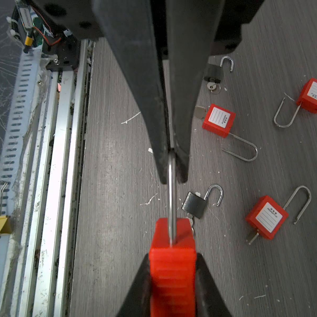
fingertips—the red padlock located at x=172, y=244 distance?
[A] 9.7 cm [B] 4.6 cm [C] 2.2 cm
[C]

